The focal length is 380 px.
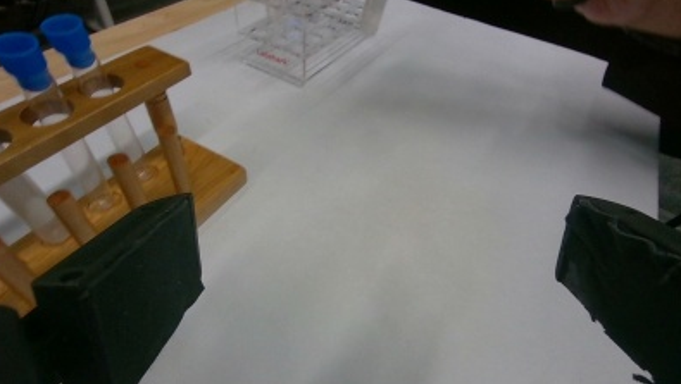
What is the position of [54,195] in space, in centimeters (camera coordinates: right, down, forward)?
(-12.5, 0.2, 16.3)

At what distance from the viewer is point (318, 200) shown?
27.2 cm

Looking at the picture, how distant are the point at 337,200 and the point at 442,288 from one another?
9.5cm

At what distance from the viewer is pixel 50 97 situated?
174 mm

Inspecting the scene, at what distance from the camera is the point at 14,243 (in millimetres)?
211

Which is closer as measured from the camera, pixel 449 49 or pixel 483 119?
pixel 483 119

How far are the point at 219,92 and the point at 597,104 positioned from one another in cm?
38.6

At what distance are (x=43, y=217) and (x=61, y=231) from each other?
1.6 cm

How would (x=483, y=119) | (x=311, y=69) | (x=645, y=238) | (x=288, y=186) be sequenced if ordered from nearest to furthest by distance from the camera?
(x=645, y=238)
(x=288, y=186)
(x=483, y=119)
(x=311, y=69)

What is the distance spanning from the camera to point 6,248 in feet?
0.488

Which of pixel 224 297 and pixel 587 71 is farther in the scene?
pixel 587 71

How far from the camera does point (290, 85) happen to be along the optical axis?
0.371 metres

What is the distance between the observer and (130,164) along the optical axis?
18.6cm

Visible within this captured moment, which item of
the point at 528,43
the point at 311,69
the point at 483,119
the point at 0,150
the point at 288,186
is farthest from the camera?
the point at 528,43

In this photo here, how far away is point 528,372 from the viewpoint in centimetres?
19.9

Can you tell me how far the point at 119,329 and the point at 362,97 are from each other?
1.083 ft

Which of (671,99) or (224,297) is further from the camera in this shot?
(671,99)

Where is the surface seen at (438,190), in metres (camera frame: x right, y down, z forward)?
(0.076, -0.001, 0.287)

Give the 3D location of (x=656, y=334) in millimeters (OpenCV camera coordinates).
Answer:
(54, 25, 63)

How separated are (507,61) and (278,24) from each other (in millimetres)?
270

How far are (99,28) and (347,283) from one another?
73.96 inches

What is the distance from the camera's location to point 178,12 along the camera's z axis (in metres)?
0.503

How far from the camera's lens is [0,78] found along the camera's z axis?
0.371 meters
